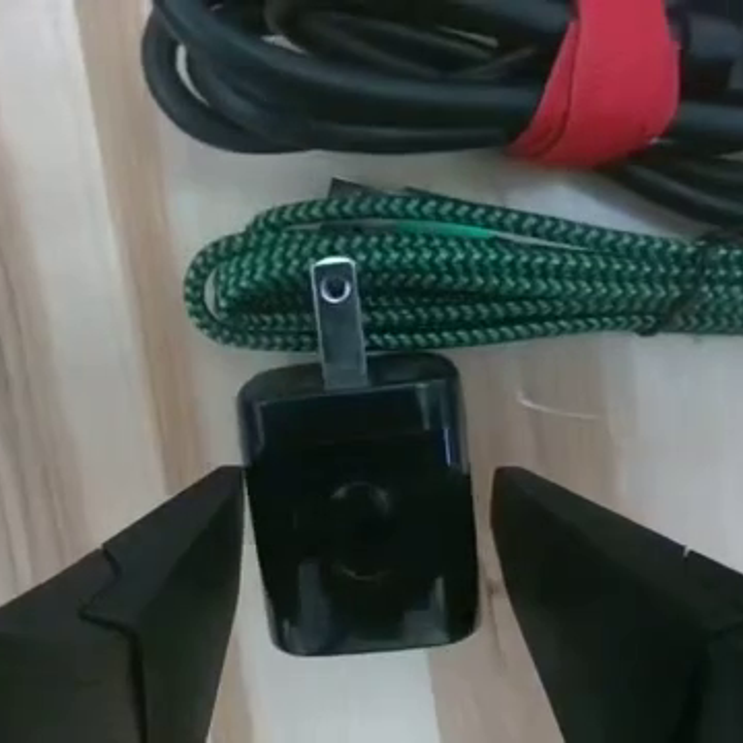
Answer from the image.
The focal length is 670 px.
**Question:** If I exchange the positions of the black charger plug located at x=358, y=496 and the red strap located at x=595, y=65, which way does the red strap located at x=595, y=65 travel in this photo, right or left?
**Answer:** left

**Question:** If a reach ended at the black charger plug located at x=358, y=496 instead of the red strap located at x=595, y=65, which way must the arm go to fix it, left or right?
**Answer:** right

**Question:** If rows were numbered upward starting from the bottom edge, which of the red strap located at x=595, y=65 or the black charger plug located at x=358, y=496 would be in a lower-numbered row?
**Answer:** the black charger plug

